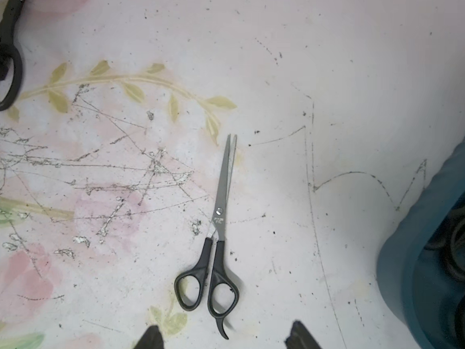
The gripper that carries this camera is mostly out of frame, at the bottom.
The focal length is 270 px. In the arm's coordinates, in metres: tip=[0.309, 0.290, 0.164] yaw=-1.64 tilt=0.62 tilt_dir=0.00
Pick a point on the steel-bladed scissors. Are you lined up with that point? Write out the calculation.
Steel-bladed scissors: at (219, 241)
Spot straight below the gripper: (231, 273)
Offset right in the picture ~ -0.011 m
Offset up in the picture ~ 0.025 m
Picture right, in the arm's axes = (cos(yaw), sin(yaw)) = (cos(-1.64), sin(-1.64)) = (-0.069, -0.998)
Picture up, in the arm's axes = (-sin(yaw), cos(yaw)) = (0.998, -0.069)
Move = offset right * picture right + offset up * picture up = -0.011 * (-0.069, -0.998) + 0.025 * (0.998, -0.069) = (0.026, 0.009) m
Goal = tip + move = (0.309, 0.290) + (0.026, 0.009) = (0.335, 0.299) m
Length of the move = sqrt(0.026**2 + 0.009**2) = 0.028 m
Lined up (within 0.02 m)? 0.028 >= 0.02, so no
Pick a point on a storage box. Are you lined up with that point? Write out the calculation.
Storage box: at (445, 199)
Spot straight below the gripper: (231, 273)
Offset right in the picture ~ 0.140 m
Offset up in the picture ~ 0.055 m
Picture right, in the arm's axes = (cos(yaw), sin(yaw)) = (cos(-1.64), sin(-1.64)) = (-0.069, -0.998)
Picture up, in the arm's axes = (-sin(yaw), cos(yaw)) = (0.998, -0.069)
Move = offset right * picture right + offset up * picture up = 0.140 * (-0.069, -0.998) + 0.055 * (0.998, -0.069) = (0.045, -0.144) m
Goal = tip + move = (0.309, 0.290) + (0.045, -0.144) = (0.354, 0.146) m
Length of the move = sqrt(0.045**2 + (-0.144)**2) = 0.151 m
Lined up (within 0.02 m)? 0.151 >= 0.02, so no
